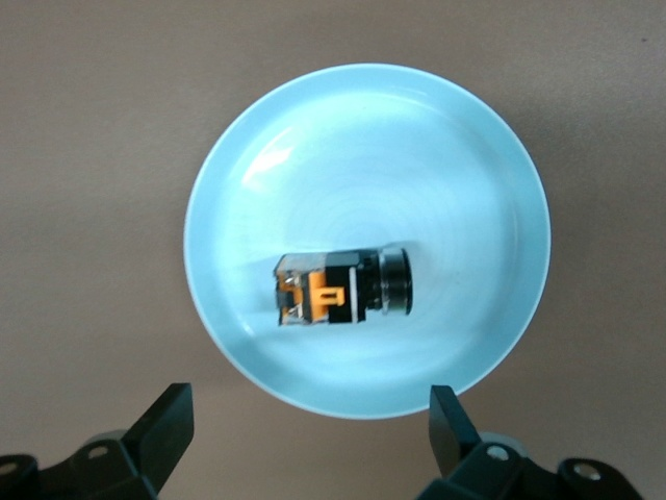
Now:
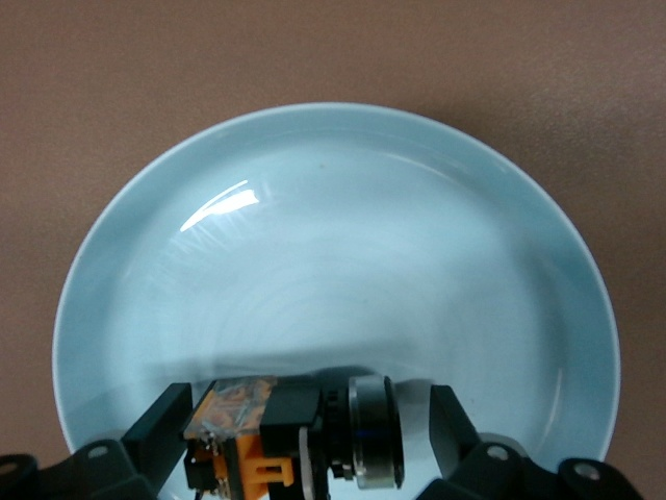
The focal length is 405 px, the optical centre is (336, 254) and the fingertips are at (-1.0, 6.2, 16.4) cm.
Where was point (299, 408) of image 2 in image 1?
[348, 258]
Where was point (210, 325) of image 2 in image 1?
[283, 215]
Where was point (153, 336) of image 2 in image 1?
[244, 222]
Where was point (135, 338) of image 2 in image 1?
[232, 222]
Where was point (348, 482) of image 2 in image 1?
[376, 311]
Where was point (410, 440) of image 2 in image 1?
[416, 291]
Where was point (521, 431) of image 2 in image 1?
[488, 293]
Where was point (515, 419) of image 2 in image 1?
[484, 286]
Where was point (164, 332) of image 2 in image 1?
[252, 219]
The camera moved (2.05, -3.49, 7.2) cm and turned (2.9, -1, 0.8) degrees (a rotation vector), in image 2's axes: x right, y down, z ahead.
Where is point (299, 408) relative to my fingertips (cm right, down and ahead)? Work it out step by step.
Same point in image 1: (348, 258)
Lens distortion: small
Without the rotation = (348, 258) rotated by (-2.9, 1, -0.8) degrees = (355, 278)
Parallax in y = 278 - 408 = -130 px
Pixels from centre = 278 - 254 = 24 px
Depth = (focal length · move down - pixels from centre · move ahead) / parallax = (405 · (-3.49) - 24 · 7.2) / (-130) = (-1413.45 - 172.8) / (-130) = -1586.25 / (-130) = 12.2 cm
Right of the camera = (x - centre x) · depth / focal length = (299 - 336) · 12.2 / 405 = -1.1 cm
Down from the camera = (y - centre y) · depth / focal length = (408 - 254) · 12.2 / 405 = 4.6 cm
Offset = (right, down, depth) - fingertips = (-1.1, 4.6, 12.2) - (-1.0, 6.2, 16.4) = (-0.1, -1.6, -4.2) cm
Between the fingers? no
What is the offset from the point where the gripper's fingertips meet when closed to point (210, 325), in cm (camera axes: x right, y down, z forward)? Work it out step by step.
Same point in image 1: (283, 215)
Lens distortion: small
Without the rotation = (283, 215) rotated by (-2.9, 1, -0.8) degrees = (290, 236)
Parallax in y = 236 - 325 = -89 px
Pixels from centre = 236 - 254 = -18 px
Depth = (focal length · move down - pixels from centre · move ahead) / parallax = (405 · (-3.49) - (-18) · 7.2) / (-89) = (-1413.45 - (-129.6)) / (-89) = -1283.85 / (-89) = 14.4 cm
Right of the camera = (x - centre x) · depth / focal length = (210 - 336) · 14.4 / 405 = -4.5 cm
Down from the camera = (y - centre y) · depth / focal length = (325 - 254) · 14.4 / 405 = 2.5 cm
Offset = (right, down, depth) - fingertips = (-4.5, 2.5, 14.4) - (-1.0, 6.2, 16.4) = (-3.5, -3.7, -2.0) cm
Between the fingers? no
